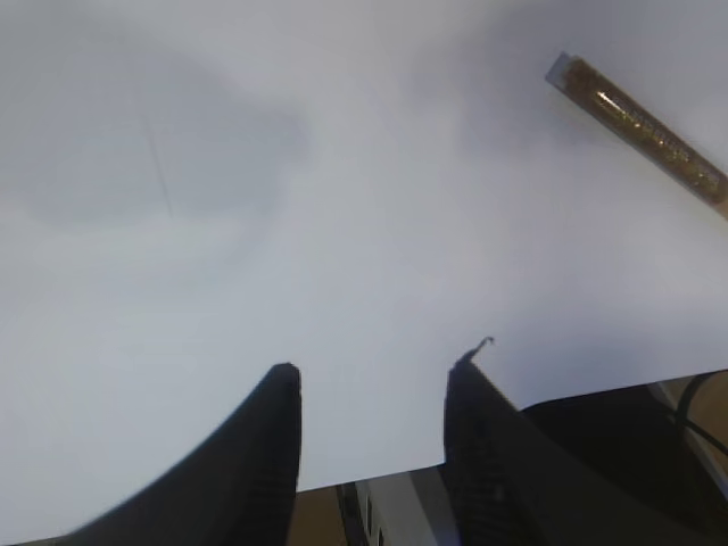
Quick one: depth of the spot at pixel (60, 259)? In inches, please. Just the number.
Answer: 9.6
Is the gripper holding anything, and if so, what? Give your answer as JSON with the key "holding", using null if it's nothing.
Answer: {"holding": null}
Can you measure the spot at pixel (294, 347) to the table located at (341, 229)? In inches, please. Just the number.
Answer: 2.4
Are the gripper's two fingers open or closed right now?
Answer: Open
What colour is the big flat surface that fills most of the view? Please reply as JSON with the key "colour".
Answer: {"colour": "white"}
